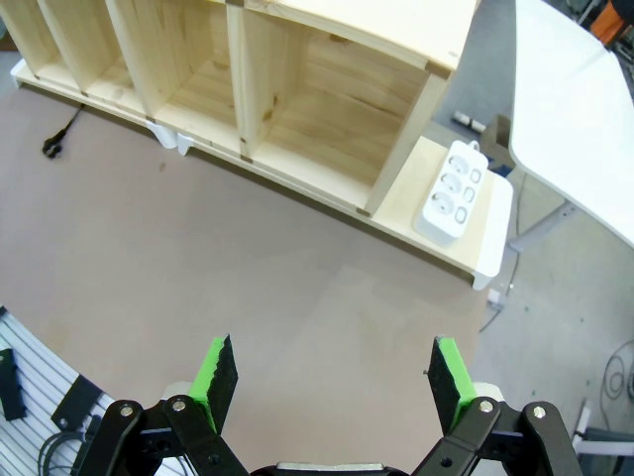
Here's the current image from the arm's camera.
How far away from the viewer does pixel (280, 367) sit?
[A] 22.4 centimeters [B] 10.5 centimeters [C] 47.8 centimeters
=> C
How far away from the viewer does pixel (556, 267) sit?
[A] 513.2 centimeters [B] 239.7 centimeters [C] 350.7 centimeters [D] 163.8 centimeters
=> D
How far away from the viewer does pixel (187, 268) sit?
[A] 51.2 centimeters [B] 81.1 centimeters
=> A
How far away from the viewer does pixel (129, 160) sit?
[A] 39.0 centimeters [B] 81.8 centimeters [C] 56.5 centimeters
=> C
